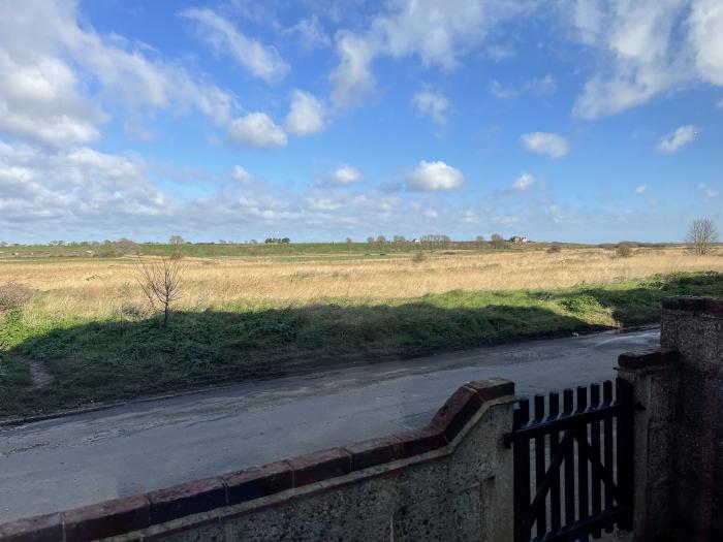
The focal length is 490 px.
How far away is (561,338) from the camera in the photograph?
46.1ft

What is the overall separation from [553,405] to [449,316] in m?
11.5

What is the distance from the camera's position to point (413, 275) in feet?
91.5

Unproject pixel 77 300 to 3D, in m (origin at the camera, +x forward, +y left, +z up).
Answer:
(17.78, 10.22, -1.08)

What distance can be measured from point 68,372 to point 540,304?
1414cm

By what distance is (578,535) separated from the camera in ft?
11.8

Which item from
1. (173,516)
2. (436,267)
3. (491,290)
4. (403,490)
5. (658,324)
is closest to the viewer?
(173,516)

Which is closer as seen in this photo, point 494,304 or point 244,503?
point 244,503

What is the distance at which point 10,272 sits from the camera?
131 feet

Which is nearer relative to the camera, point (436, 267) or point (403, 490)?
point (403, 490)

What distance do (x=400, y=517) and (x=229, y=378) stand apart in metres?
8.31

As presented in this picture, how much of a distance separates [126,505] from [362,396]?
6.72 m

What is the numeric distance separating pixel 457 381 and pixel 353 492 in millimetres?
7108

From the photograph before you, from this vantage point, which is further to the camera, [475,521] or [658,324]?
[658,324]

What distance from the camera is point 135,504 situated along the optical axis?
87.2 inches

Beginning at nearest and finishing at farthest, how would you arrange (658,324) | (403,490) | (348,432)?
(403,490) < (348,432) < (658,324)

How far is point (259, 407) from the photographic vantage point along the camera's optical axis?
8.37 m

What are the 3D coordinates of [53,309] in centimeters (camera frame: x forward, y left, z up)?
(1628, 1018, -126)

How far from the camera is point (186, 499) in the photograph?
7.57ft

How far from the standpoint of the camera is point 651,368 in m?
3.85

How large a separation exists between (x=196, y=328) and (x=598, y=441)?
11.6 meters

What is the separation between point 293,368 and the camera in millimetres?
11195

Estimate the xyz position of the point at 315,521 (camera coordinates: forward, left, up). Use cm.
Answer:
(262, 24, -134)
